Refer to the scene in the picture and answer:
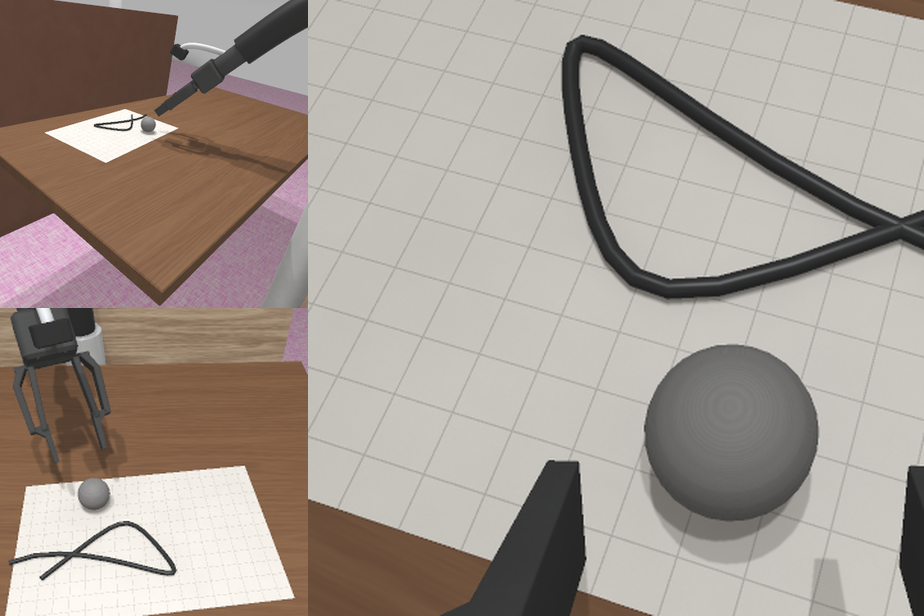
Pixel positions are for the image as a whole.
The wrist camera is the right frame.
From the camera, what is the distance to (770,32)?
10.53 inches

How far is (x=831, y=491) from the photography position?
0.204 m

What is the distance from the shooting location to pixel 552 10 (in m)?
0.284

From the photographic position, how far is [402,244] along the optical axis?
253 millimetres

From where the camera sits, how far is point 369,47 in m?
0.288

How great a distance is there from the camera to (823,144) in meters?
0.247

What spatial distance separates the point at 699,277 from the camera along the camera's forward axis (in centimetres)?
22.9
